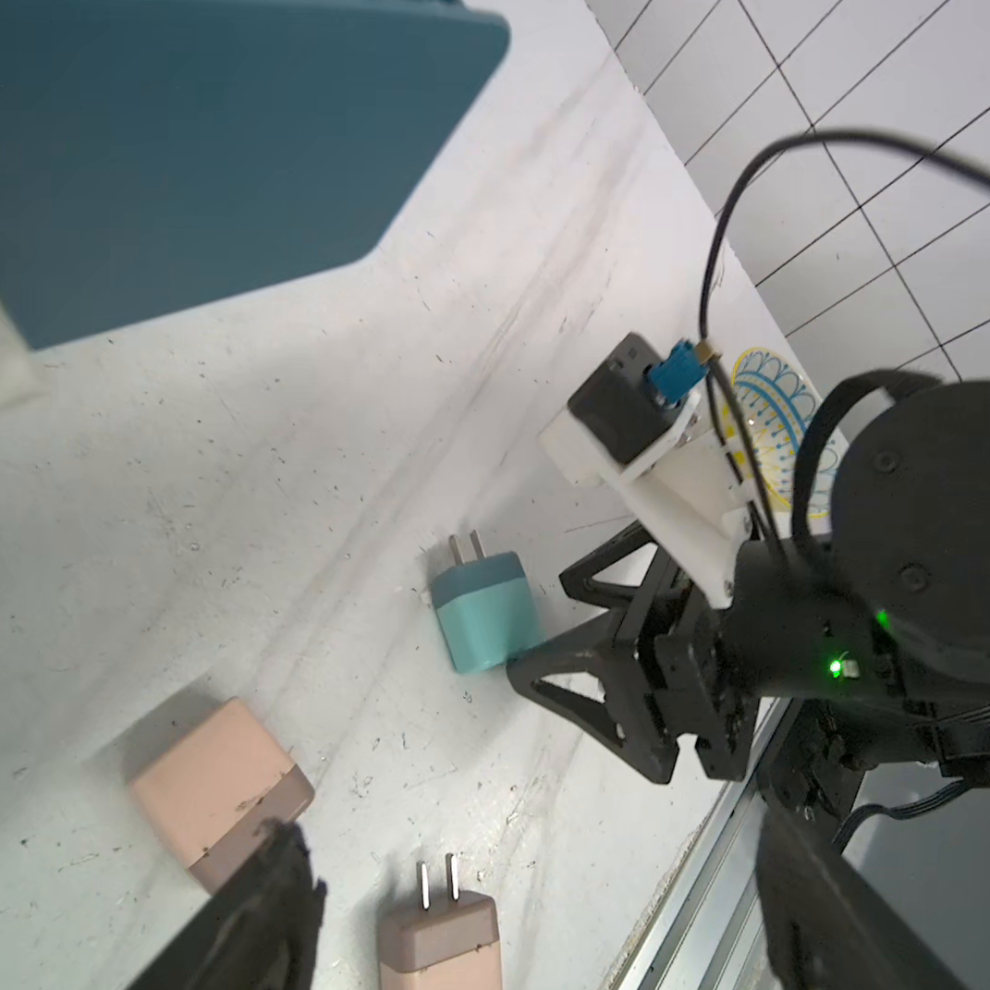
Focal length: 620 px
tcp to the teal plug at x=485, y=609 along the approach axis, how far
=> About 16.9 cm.
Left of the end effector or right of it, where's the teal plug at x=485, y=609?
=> Left.
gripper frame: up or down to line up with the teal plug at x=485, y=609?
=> Down.
